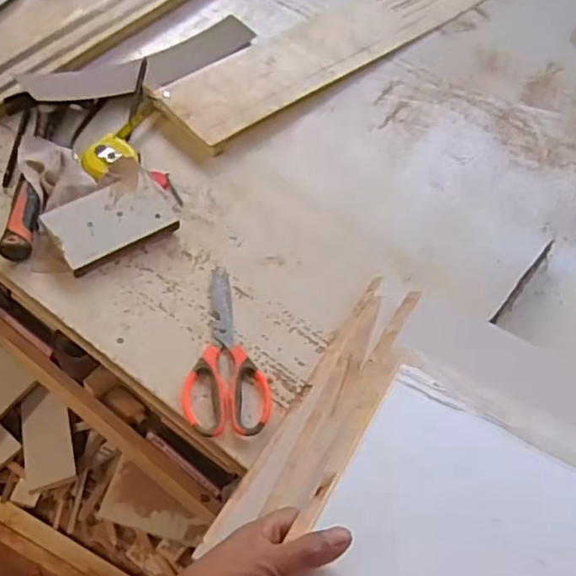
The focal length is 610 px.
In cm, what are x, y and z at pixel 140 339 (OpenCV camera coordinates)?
(-15.7, 5.5, 63.5)

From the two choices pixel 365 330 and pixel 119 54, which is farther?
pixel 119 54

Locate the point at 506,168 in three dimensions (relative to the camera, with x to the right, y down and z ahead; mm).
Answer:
(274, -145, 847)

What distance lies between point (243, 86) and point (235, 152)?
0.102 m

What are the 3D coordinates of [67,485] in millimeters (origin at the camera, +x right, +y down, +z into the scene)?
(-466, 416, 1206)

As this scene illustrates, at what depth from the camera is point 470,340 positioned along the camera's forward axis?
0.641 metres

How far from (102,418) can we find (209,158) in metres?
0.368

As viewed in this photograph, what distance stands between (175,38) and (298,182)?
31.2 centimetres

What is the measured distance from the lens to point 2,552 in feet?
3.777

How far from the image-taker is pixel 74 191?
0.703m

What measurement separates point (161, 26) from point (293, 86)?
9.26 inches

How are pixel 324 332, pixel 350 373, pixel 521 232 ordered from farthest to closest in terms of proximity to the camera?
pixel 521 232, pixel 324 332, pixel 350 373

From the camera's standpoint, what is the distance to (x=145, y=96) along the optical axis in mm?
829

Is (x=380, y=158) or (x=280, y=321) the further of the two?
(x=380, y=158)

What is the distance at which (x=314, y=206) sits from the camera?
0.786 m

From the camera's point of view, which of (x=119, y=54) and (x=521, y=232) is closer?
(x=521, y=232)

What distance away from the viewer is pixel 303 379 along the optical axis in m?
0.626

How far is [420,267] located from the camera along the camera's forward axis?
73.3 cm

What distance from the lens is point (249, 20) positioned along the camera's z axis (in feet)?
3.205

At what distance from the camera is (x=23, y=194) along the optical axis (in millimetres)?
700

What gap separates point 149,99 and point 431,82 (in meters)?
0.395

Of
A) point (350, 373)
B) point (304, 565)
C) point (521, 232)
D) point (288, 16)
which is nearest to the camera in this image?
point (304, 565)

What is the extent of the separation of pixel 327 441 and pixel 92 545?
0.874 meters
